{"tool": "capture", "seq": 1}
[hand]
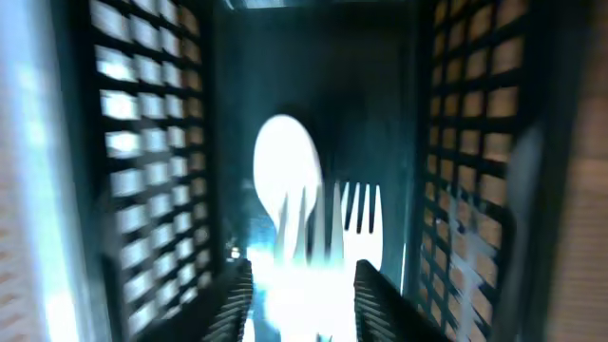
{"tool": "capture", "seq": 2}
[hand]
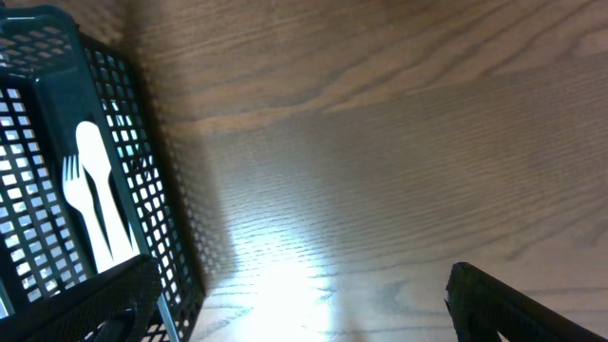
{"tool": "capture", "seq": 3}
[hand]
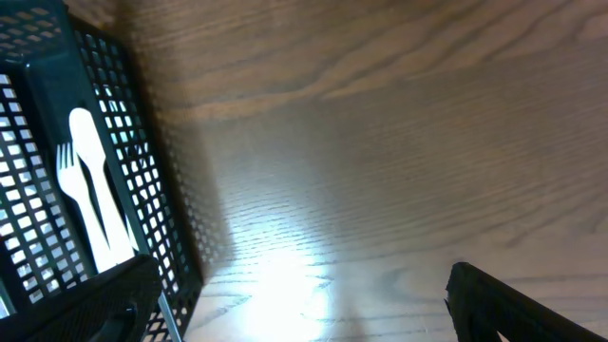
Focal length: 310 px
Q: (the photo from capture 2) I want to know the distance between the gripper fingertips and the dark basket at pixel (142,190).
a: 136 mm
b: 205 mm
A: b: 205 mm
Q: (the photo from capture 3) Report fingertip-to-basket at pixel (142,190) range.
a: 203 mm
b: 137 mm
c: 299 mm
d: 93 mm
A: a: 203 mm
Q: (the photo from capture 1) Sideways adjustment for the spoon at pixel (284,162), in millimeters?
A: Left 9 mm
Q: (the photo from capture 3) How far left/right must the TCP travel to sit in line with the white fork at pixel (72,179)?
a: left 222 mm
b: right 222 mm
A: a: left 222 mm
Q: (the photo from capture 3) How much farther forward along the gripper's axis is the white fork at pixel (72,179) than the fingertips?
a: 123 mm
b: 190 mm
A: b: 190 mm
